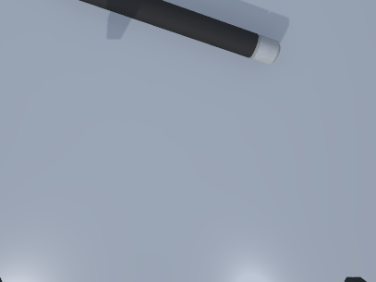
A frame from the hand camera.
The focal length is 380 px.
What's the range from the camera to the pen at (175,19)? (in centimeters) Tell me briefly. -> In this image, the depth of the pen at (175,19) is roughly 12.0 centimeters.
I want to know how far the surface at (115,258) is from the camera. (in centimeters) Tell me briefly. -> The surface at (115,258) sits 15.8 centimeters from the camera.
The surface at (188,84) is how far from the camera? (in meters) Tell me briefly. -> From where the picture was taken, the surface at (188,84) is about 0.136 meters away.
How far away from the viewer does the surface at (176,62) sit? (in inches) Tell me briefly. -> The distance from the camera to the surface at (176,62) is 5.2 inches.
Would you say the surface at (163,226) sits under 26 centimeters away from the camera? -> Yes
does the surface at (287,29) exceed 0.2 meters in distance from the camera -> No
